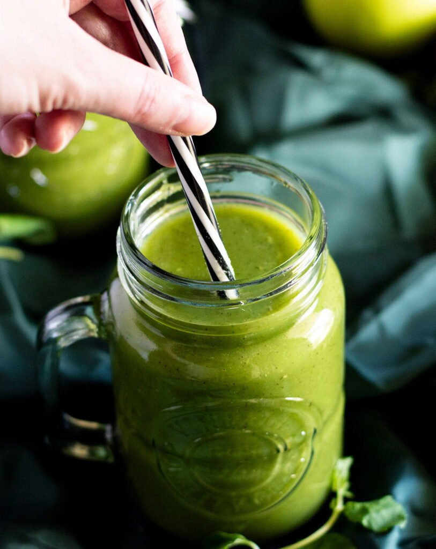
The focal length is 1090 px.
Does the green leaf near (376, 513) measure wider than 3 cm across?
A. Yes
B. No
B
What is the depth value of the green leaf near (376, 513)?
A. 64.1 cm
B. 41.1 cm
B
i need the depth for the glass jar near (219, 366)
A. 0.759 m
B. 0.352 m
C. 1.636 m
B
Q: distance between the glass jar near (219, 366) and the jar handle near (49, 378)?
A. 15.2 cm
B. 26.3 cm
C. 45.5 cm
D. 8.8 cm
D
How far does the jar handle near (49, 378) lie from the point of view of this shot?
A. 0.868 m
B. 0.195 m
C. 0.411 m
C
